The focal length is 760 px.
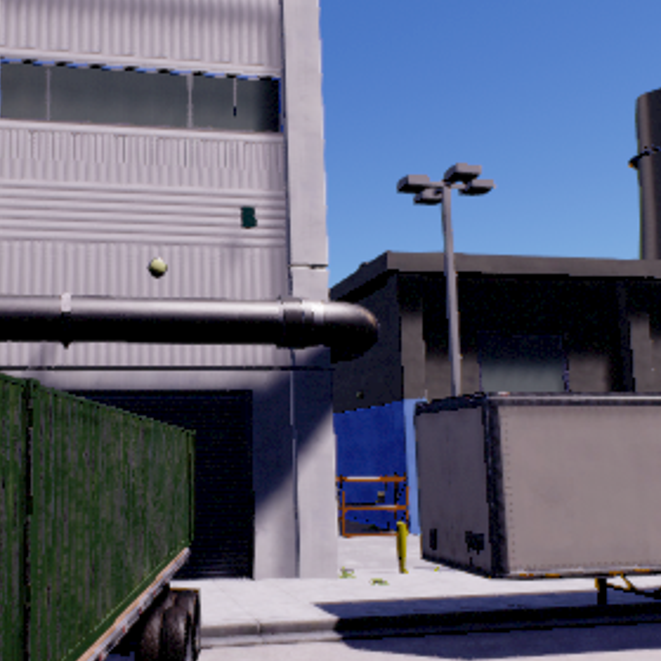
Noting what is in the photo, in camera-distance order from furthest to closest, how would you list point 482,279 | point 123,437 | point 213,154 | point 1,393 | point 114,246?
point 482,279
point 213,154
point 114,246
point 123,437
point 1,393

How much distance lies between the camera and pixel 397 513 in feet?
99.1

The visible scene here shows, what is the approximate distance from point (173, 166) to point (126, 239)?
2210mm

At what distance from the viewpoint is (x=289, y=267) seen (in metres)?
18.7

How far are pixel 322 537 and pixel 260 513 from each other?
1537mm

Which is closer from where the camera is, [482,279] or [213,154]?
[213,154]

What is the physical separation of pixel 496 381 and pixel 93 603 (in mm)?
27281

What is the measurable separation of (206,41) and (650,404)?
13205mm

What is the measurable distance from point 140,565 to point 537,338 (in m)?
26.7

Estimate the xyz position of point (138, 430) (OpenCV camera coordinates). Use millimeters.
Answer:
(-2381, 1224, 8921)

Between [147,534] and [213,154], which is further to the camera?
[213,154]

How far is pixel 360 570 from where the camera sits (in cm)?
1900

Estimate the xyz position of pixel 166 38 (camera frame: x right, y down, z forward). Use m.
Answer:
(-4.20, -7.28, 18.74)

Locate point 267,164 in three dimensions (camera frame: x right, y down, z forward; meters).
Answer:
(-1.70, -4.15, 19.10)

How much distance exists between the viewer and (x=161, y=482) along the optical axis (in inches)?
418

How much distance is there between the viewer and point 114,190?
17.7 meters

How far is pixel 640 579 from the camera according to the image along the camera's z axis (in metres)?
18.2

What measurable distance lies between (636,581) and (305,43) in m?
14.9

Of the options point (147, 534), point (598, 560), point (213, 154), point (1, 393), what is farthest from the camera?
point (213, 154)

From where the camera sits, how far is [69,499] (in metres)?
5.73

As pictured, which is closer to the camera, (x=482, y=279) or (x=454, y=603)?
(x=454, y=603)

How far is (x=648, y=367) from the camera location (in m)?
33.9

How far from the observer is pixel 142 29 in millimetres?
18569
